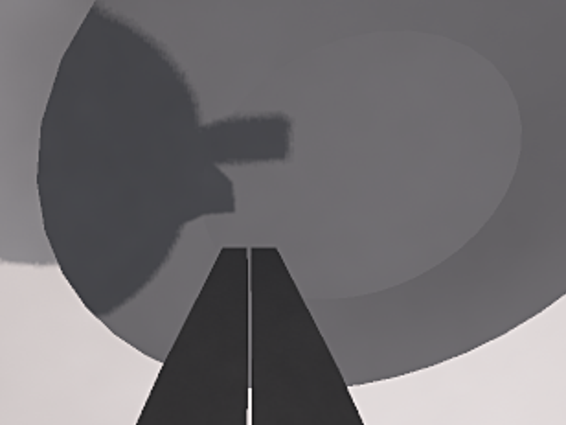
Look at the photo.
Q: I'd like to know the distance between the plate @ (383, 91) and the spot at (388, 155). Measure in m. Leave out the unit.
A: 0.019
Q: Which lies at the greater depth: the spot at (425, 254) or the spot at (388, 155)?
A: spot at (425, 254)
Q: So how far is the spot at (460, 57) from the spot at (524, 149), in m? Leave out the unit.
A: 0.038
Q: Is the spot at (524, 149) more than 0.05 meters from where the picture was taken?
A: yep
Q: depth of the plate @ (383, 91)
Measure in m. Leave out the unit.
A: 0.099
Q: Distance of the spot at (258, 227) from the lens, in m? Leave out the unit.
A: 0.121
